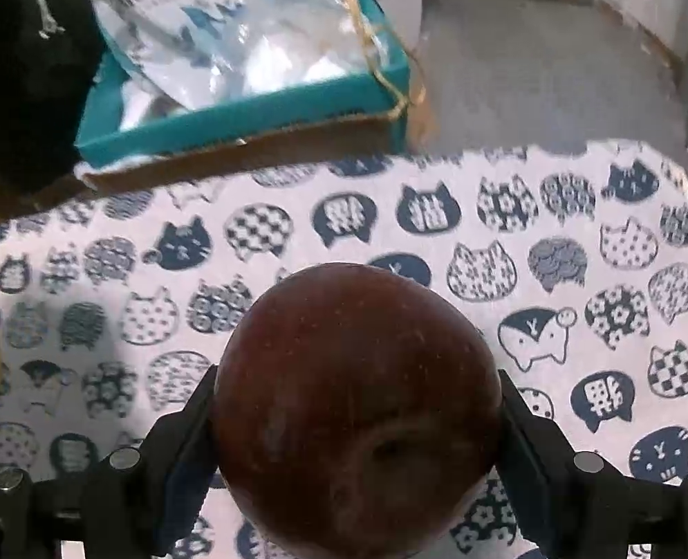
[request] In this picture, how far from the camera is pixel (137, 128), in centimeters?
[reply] Around 36.0 cm
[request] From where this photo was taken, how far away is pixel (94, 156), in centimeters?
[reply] Around 37.5 cm
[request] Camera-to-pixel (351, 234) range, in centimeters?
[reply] Around 25.1 cm
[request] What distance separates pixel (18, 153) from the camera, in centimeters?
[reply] Around 51.1 cm
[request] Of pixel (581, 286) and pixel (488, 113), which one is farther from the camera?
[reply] Pixel (488, 113)
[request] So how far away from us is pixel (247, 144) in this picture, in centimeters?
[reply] Around 40.6 cm
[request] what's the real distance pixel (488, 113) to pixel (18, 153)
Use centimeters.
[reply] Around 94.1 cm
